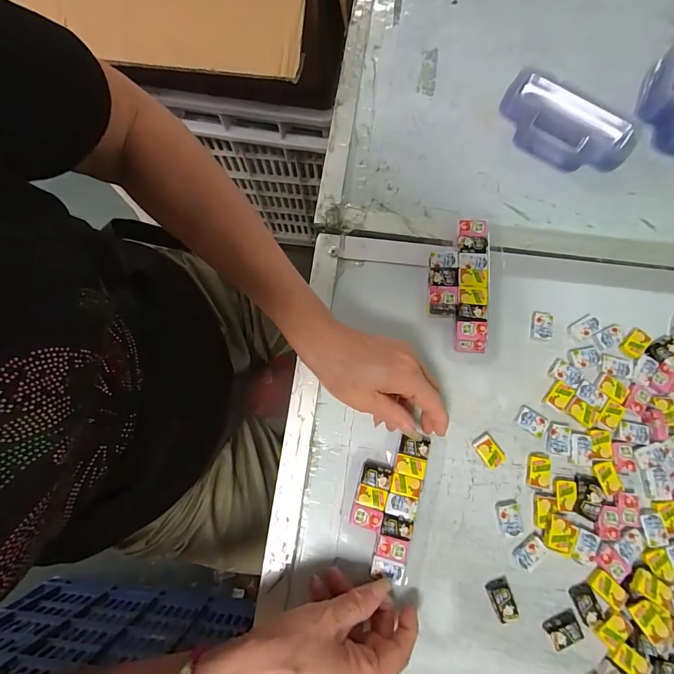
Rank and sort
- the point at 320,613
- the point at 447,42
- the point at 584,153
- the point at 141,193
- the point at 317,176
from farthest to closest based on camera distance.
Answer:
the point at 317,176 > the point at 447,42 > the point at 584,153 > the point at 141,193 > the point at 320,613

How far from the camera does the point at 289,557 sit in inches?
12.19

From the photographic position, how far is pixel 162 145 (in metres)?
0.262

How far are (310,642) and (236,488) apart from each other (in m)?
0.223

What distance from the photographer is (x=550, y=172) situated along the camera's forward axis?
0.402m

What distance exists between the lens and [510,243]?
1.251 feet

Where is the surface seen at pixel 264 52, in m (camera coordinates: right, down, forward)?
(-0.112, -0.441, 0.574)

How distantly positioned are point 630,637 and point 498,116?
50.3 cm

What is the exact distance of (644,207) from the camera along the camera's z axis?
390 millimetres

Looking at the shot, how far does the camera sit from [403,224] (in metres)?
0.386

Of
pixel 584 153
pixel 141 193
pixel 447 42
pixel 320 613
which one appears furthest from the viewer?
pixel 447 42

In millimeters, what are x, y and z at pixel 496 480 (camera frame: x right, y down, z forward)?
(141, 126, 326)

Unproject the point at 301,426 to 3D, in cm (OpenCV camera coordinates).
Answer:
(-3.3, 8.2, 33.8)

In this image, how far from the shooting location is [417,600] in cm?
30.2

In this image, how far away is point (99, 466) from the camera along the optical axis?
0.256 metres

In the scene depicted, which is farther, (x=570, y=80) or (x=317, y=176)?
(x=317, y=176)

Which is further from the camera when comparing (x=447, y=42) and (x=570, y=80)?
(x=447, y=42)

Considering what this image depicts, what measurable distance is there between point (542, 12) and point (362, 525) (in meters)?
0.611

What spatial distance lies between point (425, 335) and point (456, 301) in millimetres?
43

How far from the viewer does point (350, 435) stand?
1.105 feet

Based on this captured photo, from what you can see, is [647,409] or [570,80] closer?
[647,409]

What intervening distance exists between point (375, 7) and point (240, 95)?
23.6cm

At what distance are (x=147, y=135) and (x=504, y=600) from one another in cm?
44.3
